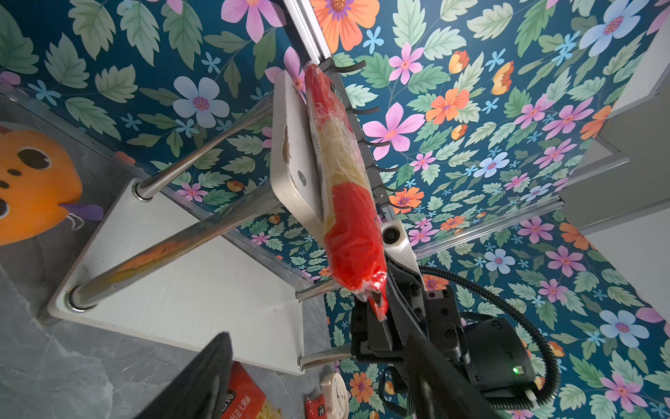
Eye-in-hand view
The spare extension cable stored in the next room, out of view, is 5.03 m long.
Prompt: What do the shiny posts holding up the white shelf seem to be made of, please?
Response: The posts seem to be made of polished metal.

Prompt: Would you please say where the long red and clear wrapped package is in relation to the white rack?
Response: The long wrapped package is on the top shelf of the white rack.

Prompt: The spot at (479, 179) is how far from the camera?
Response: 26.4 inches

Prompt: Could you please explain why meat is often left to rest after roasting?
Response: Resting lets the juices settle back through the meat, so less is lost when it is carved.

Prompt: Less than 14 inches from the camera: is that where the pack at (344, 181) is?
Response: yes

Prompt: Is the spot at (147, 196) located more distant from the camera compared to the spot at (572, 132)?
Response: no

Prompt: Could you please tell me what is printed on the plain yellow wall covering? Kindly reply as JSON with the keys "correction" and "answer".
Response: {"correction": "The wall covering is not plain yellow; it has a dark blue-teal background.", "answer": "Colourful flowers and green leaves"}

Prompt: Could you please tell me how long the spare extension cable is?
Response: The spare extension cable is 5.03 m long.

